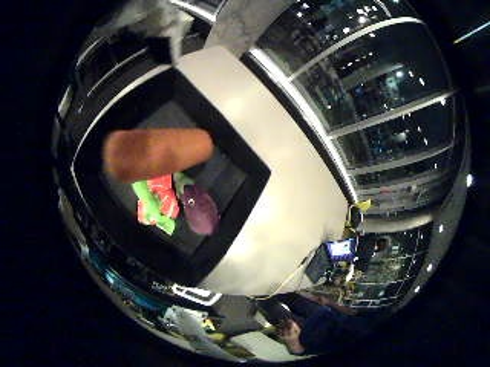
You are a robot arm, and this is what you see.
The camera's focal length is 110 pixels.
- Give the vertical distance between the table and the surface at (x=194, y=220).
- About 0.082 m.
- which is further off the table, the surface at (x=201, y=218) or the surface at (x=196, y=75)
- The surface at (x=201, y=218).
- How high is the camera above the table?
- About 0.380 m.
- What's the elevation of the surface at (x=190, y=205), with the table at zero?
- About 0.080 m.
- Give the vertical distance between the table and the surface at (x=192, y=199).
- About 0.081 m.
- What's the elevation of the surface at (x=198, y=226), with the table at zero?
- About 0.082 m.
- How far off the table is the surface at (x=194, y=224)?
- About 0.077 m.
